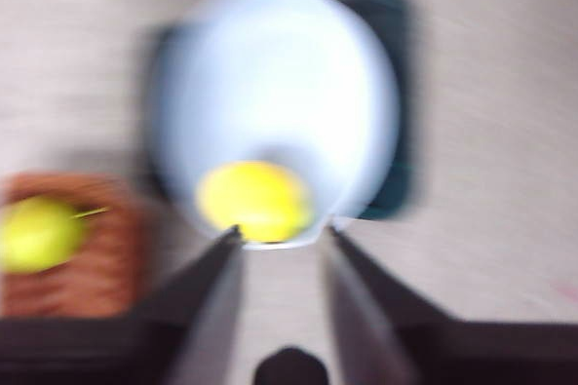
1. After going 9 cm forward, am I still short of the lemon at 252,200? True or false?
true
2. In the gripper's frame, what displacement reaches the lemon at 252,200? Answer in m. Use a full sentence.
The fingertips will meet the lemon at 252,200 after a gripper-frame move of 0.022 m to the left, 0.068 m down and 0.162 m forward.
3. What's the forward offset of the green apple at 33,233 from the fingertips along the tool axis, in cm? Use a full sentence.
The forward distance from the fingertips along the gripper's pointing direction to the green apple at 33,233 is 25.0 cm.
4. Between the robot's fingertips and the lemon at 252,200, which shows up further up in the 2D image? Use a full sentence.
In the 2D image, the lemon at 252,200 appears further up.
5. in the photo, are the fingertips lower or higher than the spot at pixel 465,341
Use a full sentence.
In the photo, the fingertips appear higher than the spot at pixel 465,341.
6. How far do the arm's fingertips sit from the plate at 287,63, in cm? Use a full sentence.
The plate at 287,63 sits 24.4 cm from the gripper's fingertips.
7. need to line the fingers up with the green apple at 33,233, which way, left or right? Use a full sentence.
To reach the green apple at 33,233, the hand has to go left.
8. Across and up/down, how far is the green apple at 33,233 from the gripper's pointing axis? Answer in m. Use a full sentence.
Aligning the claw with the green apple at 33,233 in the gripper's frame takes 0.233 m to the left and 0.148 m down.
